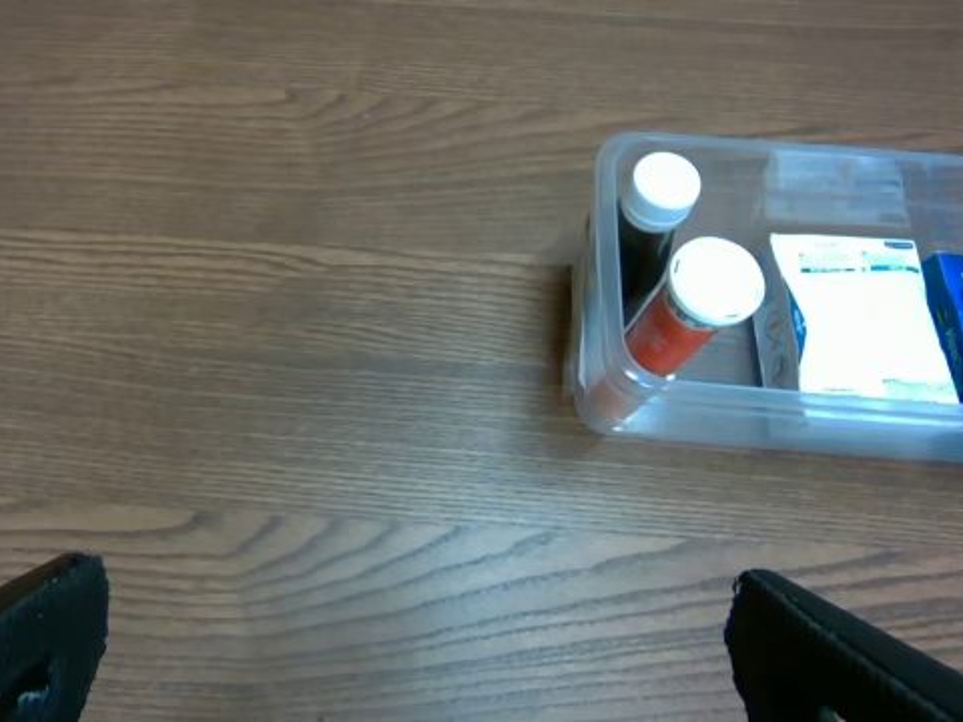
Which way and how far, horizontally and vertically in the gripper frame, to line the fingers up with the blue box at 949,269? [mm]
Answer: right: 290 mm / down: 36 mm
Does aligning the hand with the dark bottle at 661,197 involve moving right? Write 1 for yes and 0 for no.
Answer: 1
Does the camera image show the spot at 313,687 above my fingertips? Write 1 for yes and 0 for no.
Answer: 0
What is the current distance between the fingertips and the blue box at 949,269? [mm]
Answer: 396 mm
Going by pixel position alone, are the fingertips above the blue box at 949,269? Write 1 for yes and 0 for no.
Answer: 0
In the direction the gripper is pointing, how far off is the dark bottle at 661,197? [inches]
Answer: 8.2 in
